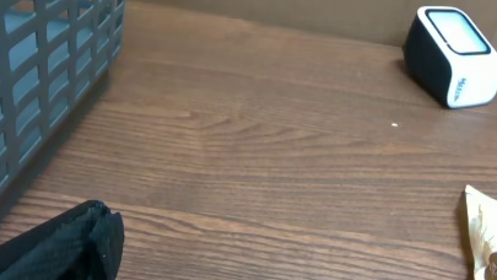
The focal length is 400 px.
Ignoring left-right and up-down, how far ahead of the fingers along the approach axis is the tan packet seen at (492,216) in metres? Just the number.
Answer:
0.155
How far sideways must you move the gripper to be aligned with the tan packet seen at (492,216) in metres?
Answer:
right by 0.143
